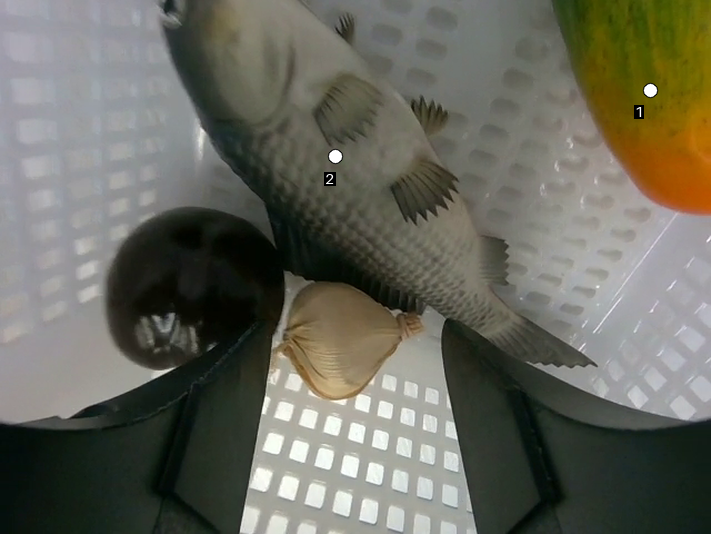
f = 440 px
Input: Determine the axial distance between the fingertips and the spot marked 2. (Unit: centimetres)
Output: Something like 2.3 cm.
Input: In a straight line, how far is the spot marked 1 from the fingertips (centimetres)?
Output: Approximately 10.6 cm.
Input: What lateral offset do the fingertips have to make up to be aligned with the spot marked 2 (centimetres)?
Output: Maybe 0.5 cm left.
